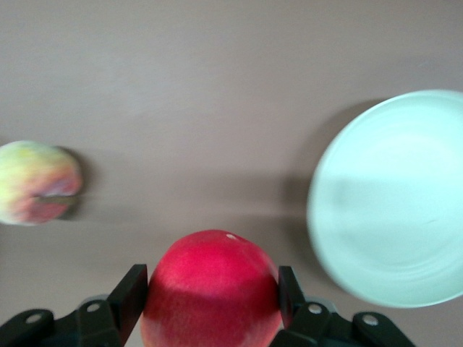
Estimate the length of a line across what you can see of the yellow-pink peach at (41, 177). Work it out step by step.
Real size ≈ 7.4 cm
Edges: (41, 144), (41, 223)
Size in pixels = 223 - 144 = 79 px
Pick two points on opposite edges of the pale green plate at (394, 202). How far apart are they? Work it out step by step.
Real size ≈ 21.9 cm
Edges: (384, 100), (384, 306)
Size in pixels = 306 - 100 = 206 px
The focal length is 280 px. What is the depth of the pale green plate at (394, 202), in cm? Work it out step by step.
Depth = focal length * real size / size in pixels = 280 * 21.9 / 206 = 29.8 cm
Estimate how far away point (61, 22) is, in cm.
28.1
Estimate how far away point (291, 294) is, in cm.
12.1
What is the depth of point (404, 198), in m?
0.31
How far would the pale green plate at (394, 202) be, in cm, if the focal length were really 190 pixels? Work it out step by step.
Depth = focal length * real size / size in pixels = 190 * 21.9 / 206 = 20.2 cm
